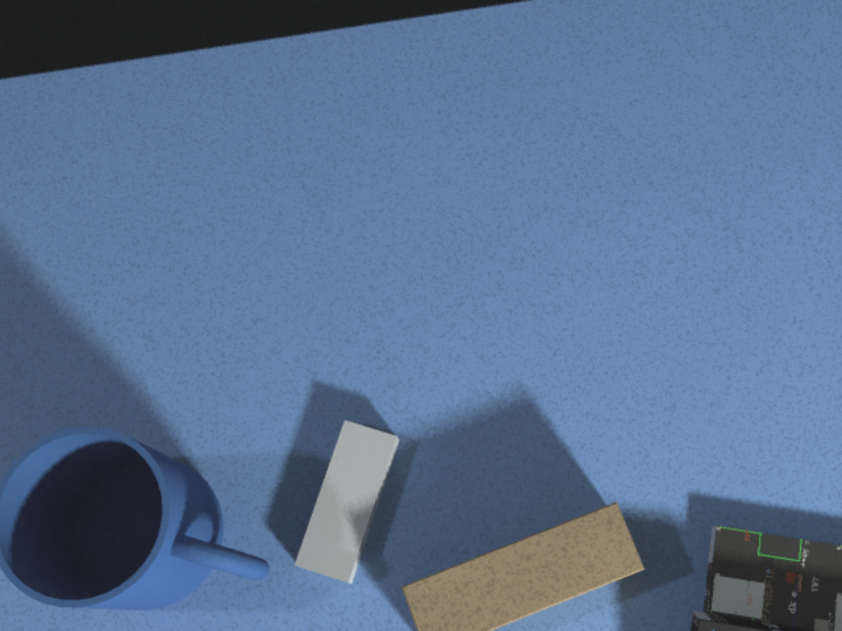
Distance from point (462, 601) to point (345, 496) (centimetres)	8.1
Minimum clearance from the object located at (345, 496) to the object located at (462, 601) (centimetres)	2.7
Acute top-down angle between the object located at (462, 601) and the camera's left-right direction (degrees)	20
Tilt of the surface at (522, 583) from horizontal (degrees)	0
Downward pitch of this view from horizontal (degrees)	74
